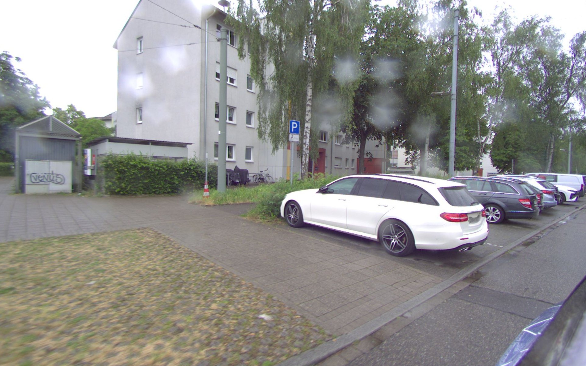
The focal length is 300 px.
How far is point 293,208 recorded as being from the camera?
819cm

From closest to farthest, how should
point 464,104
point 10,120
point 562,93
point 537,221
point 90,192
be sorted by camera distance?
point 537,221
point 90,192
point 464,104
point 10,120
point 562,93

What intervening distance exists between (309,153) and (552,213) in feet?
34.2

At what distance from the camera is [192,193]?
12129mm

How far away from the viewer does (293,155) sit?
2436cm

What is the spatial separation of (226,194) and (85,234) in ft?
19.2

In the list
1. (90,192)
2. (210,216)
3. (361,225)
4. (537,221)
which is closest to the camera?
(361,225)

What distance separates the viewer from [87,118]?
186 feet

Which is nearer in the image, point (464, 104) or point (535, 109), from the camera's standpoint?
point (464, 104)

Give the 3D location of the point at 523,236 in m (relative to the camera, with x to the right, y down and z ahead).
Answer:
(5.76, 1.29, 7.70)

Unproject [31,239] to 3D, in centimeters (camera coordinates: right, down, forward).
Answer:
(-483, 101, 556)

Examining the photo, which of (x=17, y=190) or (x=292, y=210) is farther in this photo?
(x=17, y=190)

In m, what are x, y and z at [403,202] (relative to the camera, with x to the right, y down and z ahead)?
(2.06, 0.36, 5.74)

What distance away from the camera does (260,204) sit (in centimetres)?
891

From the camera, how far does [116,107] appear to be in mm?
25349

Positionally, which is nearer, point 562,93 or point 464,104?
point 464,104

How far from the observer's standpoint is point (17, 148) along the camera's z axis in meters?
12.3

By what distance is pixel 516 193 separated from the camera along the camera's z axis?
9.53 meters

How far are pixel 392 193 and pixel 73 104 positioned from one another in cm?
8299

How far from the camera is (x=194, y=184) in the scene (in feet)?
47.2

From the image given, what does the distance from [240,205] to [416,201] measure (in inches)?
257

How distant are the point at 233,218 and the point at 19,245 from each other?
14.7ft

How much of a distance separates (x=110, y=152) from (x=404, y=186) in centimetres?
1225
